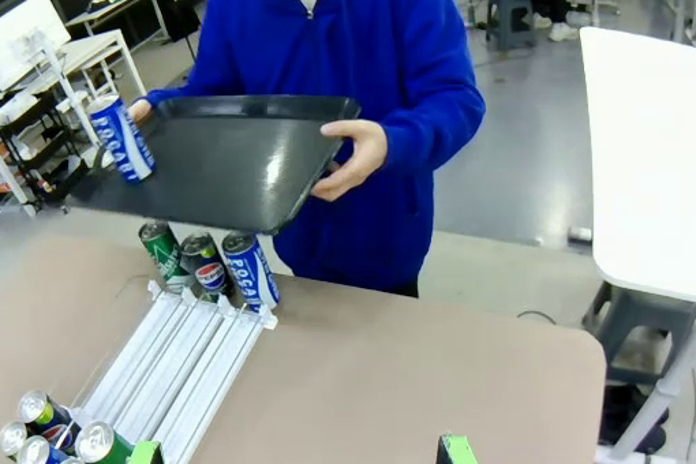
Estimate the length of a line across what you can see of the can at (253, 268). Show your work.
Physical span ~ 5.1 cm
Edges: (235, 277), (267, 263)
Span in the image = sqrt((267 - 235)**2 + (277 - 263)**2) = 35 px
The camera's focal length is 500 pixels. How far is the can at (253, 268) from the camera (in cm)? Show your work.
Depth = focal length * physical span / span in the image = 500 * 5.1 / 35 = 72.9 cm
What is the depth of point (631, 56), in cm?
111.1
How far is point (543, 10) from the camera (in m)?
3.020
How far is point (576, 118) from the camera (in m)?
2.402
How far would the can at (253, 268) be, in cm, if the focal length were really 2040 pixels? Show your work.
Depth = focal length * physical span / span in the image = 2040 * 5.1 / 35 = 297.3 cm
